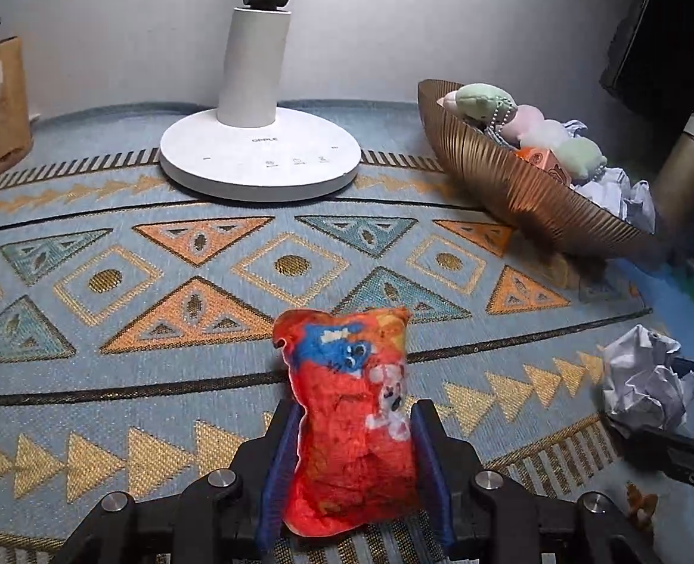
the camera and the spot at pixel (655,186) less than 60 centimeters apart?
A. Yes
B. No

A.

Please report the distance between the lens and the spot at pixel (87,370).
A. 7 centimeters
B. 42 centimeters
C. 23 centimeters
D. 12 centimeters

D.

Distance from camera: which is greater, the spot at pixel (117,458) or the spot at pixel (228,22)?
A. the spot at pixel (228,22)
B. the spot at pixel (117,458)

A.

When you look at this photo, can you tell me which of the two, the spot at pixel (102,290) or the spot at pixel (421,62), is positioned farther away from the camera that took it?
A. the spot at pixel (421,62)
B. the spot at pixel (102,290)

A.

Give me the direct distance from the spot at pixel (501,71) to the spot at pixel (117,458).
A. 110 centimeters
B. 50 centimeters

B.

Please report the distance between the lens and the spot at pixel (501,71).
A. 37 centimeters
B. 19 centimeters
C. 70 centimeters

A.

